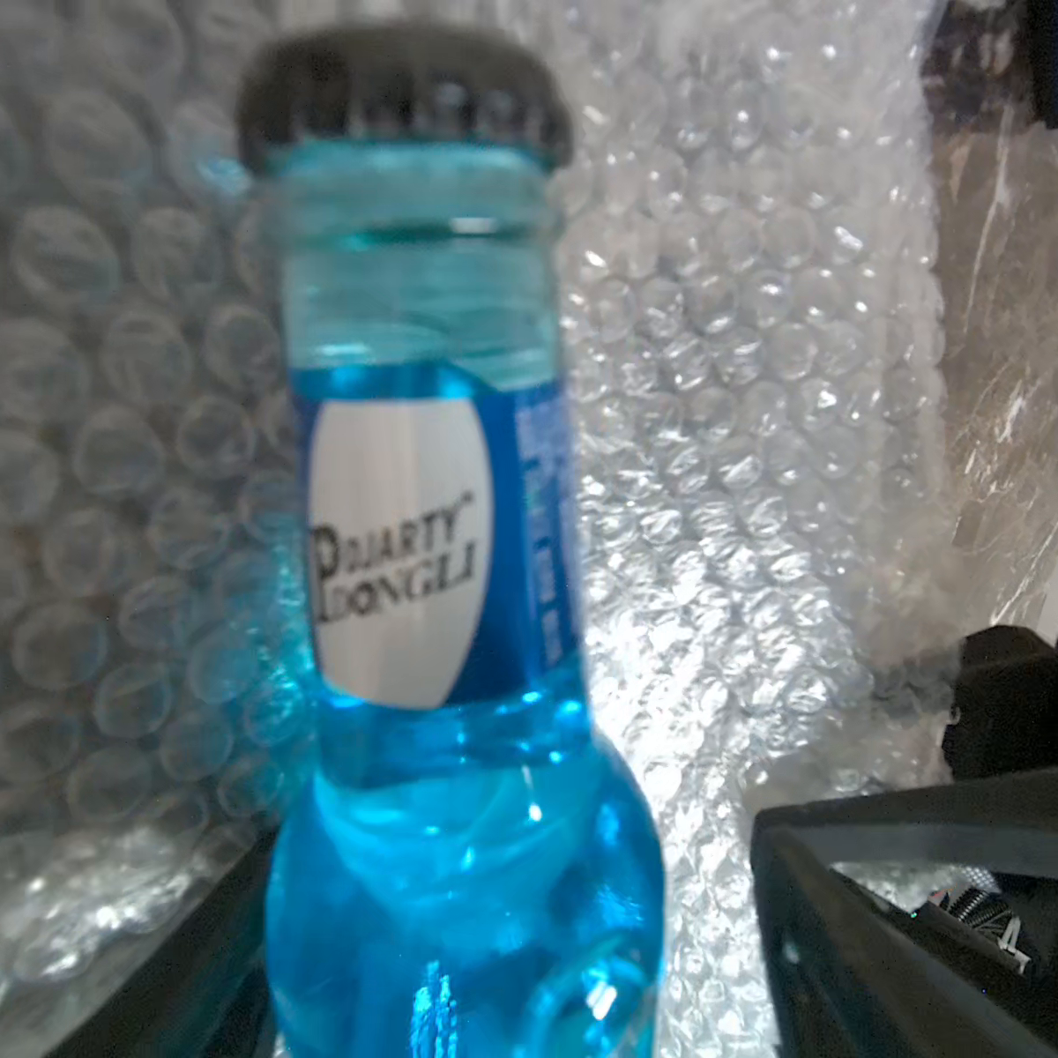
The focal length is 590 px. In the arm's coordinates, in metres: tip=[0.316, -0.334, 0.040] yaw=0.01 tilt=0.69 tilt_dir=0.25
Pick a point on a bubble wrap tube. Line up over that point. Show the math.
Bubble wrap tube: pixel (0, 725)
Spot straight below the gripper: (441, 773)
Gap right in the image: about -0.058 m
Gap up in the image: about 0.036 m
Image right, in the arm's axes = (cos(yaw), sin(yaw)) = (cos(0.01), sin(0.01)) = (1.000, 0.010)
Image up, in the arm's axes = (-sin(yaw), cos(yaw)) = (-0.010, 1.000)
Move = gap right * image right + gap up * image up = -0.058 * (1.000, 0.010) + 0.036 * (-0.010, 1.000) = (-0.058, 0.035) m
Goal = tip + move = (0.316, -0.334) + (-0.058, 0.035) = (0.258, -0.299) m
Distance to move = sqrt((-0.058)^2 + 0.035^2) = 0.068 m
Lined up before moving (within 0.02 m)? 0.068 >= 0.02, so no
